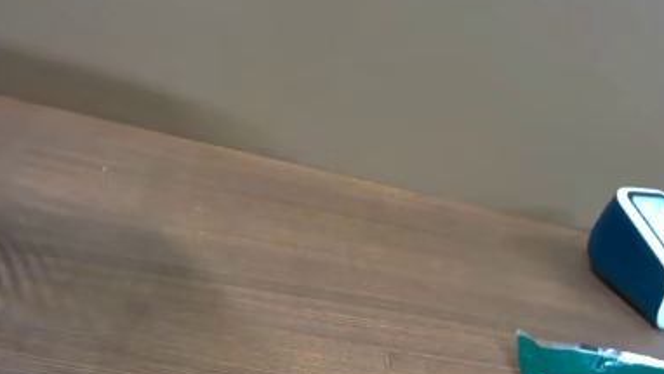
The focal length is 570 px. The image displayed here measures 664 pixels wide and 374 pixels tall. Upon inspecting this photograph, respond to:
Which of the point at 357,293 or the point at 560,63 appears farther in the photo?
the point at 560,63

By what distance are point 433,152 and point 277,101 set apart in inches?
6.92

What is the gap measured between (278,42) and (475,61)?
0.196m

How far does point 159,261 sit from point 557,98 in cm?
42.5

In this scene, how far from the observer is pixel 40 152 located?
51.5cm

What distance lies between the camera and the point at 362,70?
1.908 ft

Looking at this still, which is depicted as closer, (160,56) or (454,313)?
(454,313)

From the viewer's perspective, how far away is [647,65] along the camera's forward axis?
1.860ft

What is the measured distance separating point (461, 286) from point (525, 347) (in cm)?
8.6

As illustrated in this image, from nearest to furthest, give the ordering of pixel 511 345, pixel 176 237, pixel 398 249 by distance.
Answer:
pixel 511 345
pixel 176 237
pixel 398 249

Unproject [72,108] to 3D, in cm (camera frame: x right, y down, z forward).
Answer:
(-27.2, -8.1, 61.0)

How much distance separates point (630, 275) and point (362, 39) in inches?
13.47

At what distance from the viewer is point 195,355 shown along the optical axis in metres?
0.336

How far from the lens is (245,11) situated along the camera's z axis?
22.10 inches

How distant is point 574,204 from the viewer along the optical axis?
0.641 m

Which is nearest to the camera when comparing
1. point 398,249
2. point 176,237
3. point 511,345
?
point 511,345

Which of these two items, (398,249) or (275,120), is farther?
(275,120)

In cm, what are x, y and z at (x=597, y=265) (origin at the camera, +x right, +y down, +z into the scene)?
(26.7, 7.8, 55.1)

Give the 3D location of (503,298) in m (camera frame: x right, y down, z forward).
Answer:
(0.149, 0.097, 0.480)

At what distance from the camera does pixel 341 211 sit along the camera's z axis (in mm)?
553

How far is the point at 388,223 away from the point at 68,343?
12.44 inches

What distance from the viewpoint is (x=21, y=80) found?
59.9 centimetres

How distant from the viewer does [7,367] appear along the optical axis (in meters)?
0.297
